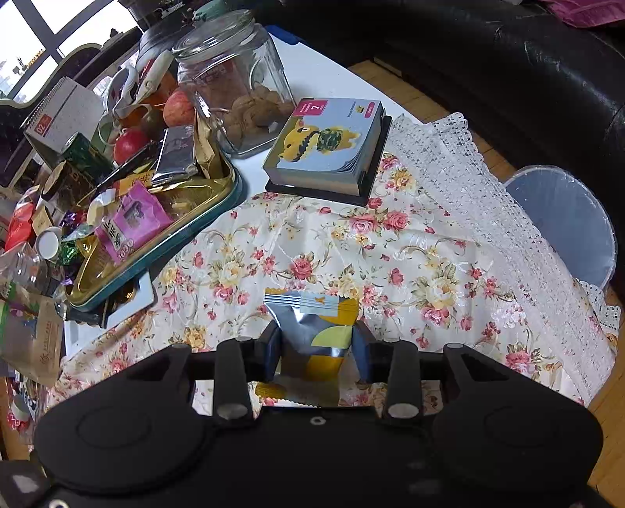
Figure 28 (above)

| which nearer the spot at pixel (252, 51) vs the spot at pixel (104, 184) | the spot at pixel (252, 51) |
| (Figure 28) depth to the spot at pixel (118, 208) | 0.290 metres |
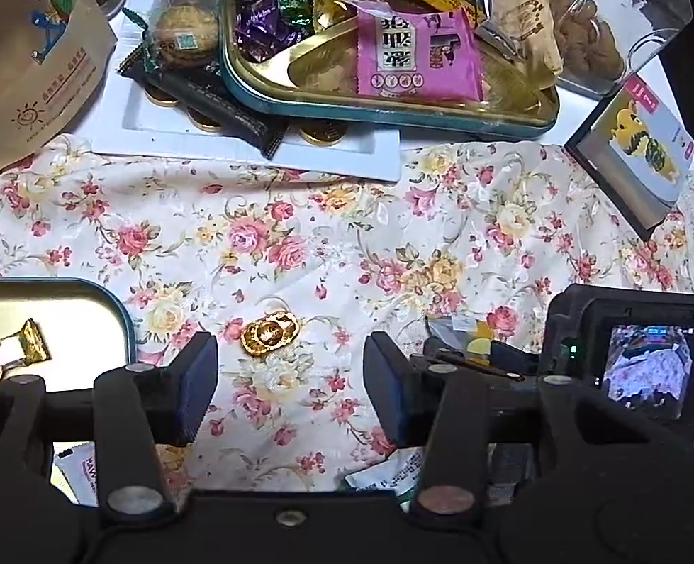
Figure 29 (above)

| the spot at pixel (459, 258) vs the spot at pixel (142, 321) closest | the spot at pixel (142, 321) |
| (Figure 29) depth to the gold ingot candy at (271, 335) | 0.339 metres |
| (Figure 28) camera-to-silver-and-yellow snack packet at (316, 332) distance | 0.134 metres |
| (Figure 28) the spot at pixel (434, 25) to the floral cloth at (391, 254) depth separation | 0.202 metres |
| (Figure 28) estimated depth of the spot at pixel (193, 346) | 0.278 metres |
